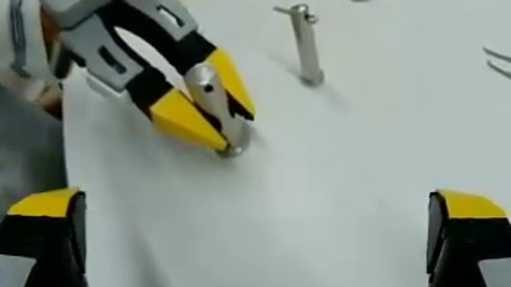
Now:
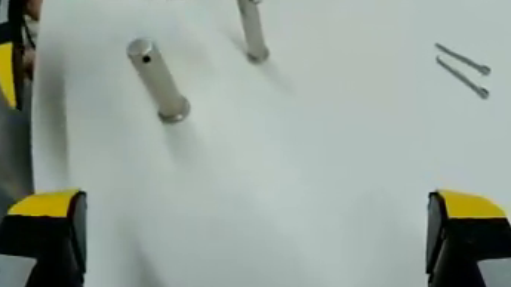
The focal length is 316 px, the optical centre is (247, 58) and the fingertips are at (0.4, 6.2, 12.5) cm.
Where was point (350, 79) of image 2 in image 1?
[409, 92]
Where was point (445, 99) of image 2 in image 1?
[502, 101]
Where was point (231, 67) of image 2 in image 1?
[288, 92]
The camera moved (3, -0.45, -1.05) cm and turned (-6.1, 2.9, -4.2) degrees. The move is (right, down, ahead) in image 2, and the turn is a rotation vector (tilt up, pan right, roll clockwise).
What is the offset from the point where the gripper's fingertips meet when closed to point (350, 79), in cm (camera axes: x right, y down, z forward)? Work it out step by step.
Same point in image 1: (409, 92)
Lens distortion: too large to triangulate
Depth ≈ 21.9 cm
Right of the camera ≈ 7.4 cm
Down from the camera ≈ 1.5 cm
Offset = (right, down, depth) - fingertips = (7.4, 1.5, 21.9) - (0.4, 6.2, 12.5) = (7.0, -4.7, 9.4) cm
Would the fingertips close on that exact spot? no
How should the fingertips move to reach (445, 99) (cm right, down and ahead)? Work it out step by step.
Same point in image 1: (502, 101)
Lens distortion: too large to triangulate
Depth ≈ 18.6 cm
Right of the camera ≈ 13.6 cm
Down from the camera ≈ 2.9 cm
Offset = (right, down, depth) - fingertips = (13.6, 2.9, 18.6) - (0.4, 6.2, 12.5) = (13.2, -3.3, 6.1) cm
Would the fingertips close on that exact spot? no
